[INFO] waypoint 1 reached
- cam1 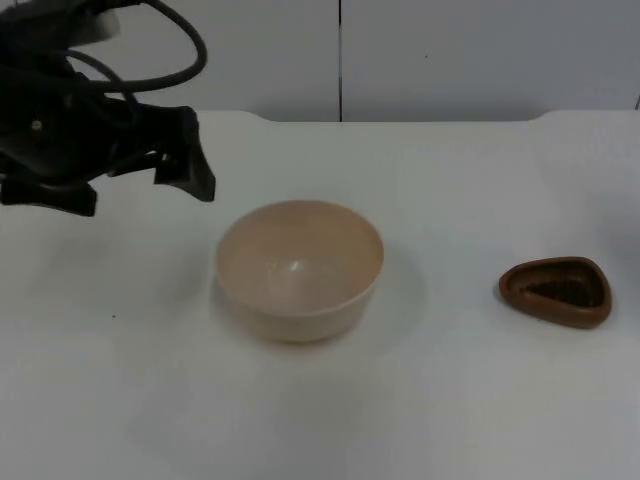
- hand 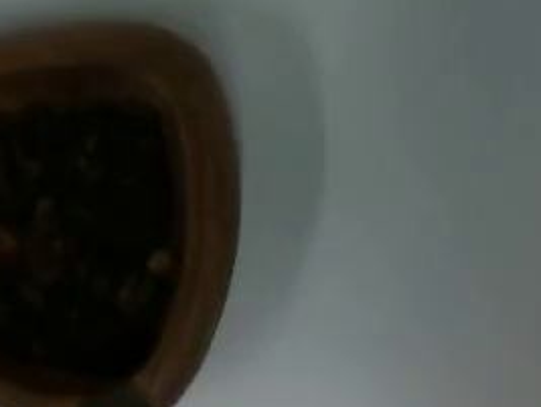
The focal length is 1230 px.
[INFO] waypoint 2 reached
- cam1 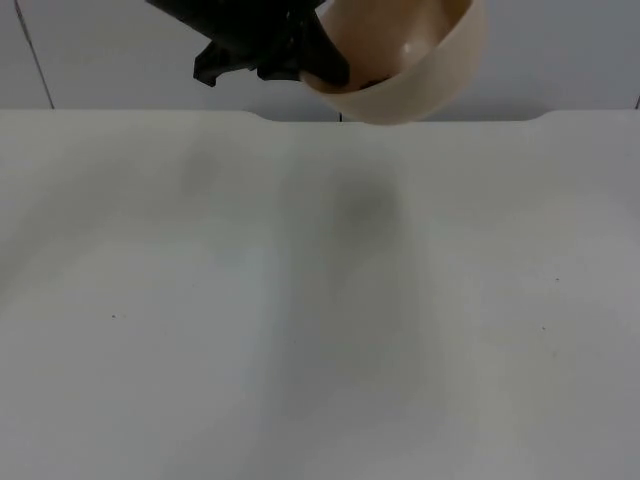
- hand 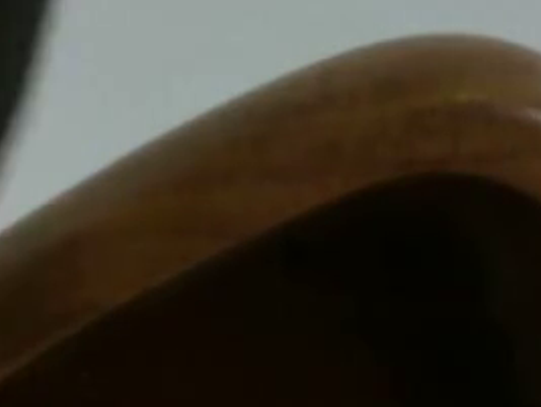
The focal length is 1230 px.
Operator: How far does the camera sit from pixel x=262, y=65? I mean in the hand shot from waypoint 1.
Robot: Pixel x=262, y=65 sits about 9.8 inches away.
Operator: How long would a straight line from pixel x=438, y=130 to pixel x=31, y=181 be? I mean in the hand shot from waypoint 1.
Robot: It's about 3.2 inches.
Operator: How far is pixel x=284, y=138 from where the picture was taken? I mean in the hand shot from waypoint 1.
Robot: About 9.7 inches from the camera.
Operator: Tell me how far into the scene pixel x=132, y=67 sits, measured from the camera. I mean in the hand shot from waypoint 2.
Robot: 15.2 inches from the camera.
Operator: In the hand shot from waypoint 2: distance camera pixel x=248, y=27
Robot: That's 15.0 inches.
